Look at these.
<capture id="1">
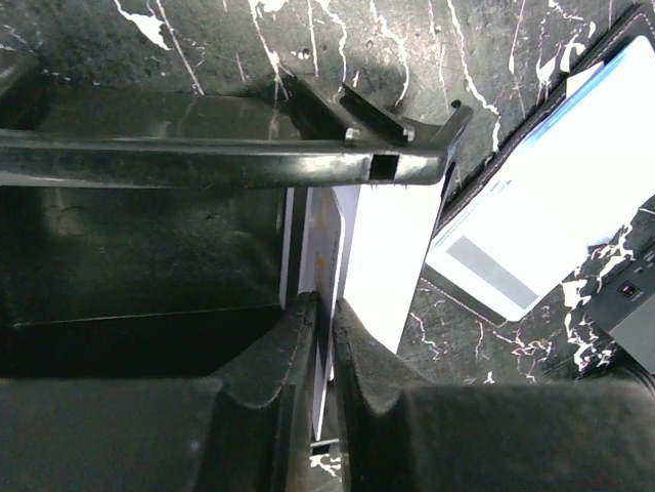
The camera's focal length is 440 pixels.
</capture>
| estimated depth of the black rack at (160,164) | 96 mm |
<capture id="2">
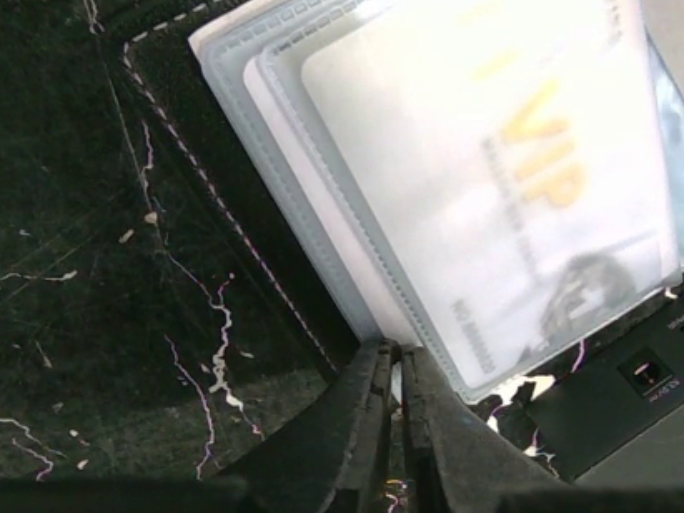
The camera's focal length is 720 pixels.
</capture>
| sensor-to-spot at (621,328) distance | 175 mm |
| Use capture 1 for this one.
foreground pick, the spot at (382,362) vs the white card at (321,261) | the spot at (382,362) |
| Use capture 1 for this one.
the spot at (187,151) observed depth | 97 mm |
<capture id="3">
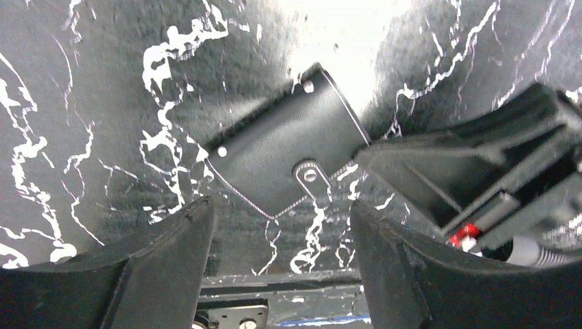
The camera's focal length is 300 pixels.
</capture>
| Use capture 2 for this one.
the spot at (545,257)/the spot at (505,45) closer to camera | the spot at (505,45) |
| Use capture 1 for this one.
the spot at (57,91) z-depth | 136 mm |
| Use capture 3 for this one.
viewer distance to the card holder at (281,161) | 220 mm |
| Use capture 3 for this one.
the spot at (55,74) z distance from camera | 176 mm |
